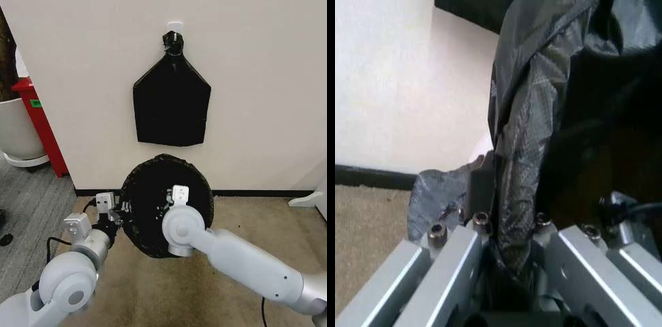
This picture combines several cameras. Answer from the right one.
Which is further off, point (409, 172) or point (343, 131)? Answer in a sentence.
Answer: The farther one is point (409, 172).
What's the range from the camera to point (381, 176)? Answer in a sentence.
Answer: The camera is 22.9 inches from point (381, 176).
What's the distance from my viewpoint to point (407, 136)? Tell me briefly.
Answer: 21.5 inches from the camera.
